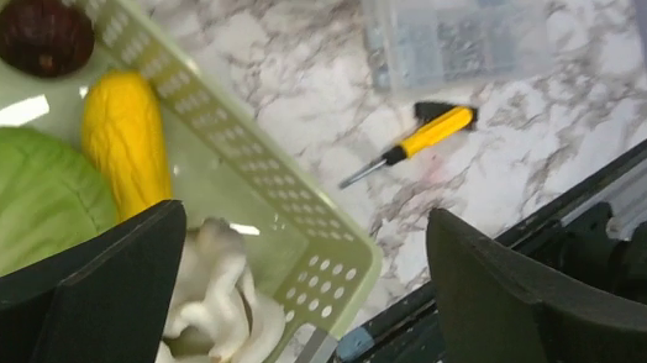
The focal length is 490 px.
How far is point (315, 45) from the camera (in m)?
0.399
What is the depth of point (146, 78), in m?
0.312
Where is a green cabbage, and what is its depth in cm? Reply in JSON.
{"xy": [12, 196], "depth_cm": 21.7}
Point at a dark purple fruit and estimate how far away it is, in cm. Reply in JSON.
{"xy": [42, 36], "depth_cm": 25.8}
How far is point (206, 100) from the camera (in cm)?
28.5
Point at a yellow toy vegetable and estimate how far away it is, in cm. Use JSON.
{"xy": [122, 119], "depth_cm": 28.0}
